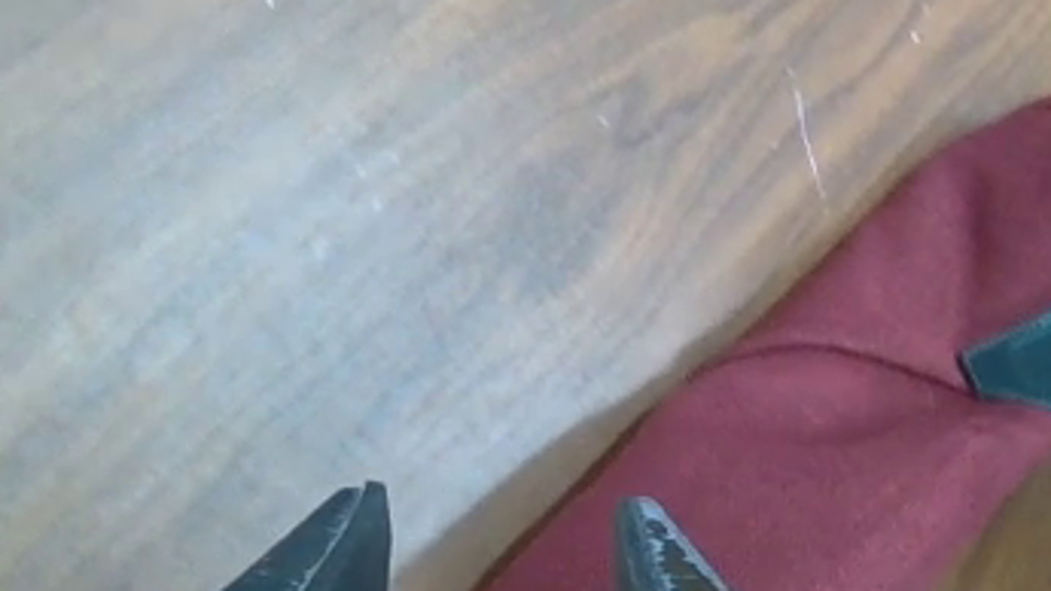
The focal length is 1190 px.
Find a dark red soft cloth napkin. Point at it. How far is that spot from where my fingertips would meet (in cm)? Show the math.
Where the fingertips would meet: at (496, 520), depth ≈ 14.8 cm
Dark red soft cloth napkin: at (830, 464), depth ≈ 30.6 cm
Forward = object depth − fingertip depth = 30.6 − 14.8 = 15.8 cm
Right of the fingertips ≈ 7.7 cm
Down from the fingertips ≈ 1.2 cm
Distance = √(forward² + right² + down²) = √(15.8² + 7.7² + 1.2²) = 17.6 cm
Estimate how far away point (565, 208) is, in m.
0.32
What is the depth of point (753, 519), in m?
0.30
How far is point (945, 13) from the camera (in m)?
0.39
